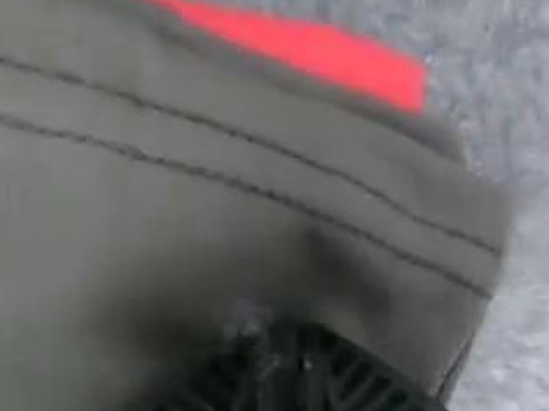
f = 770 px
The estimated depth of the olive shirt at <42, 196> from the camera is 128 millimetres.
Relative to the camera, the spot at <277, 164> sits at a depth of 130 millimetres.
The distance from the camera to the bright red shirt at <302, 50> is 130 millimetres.
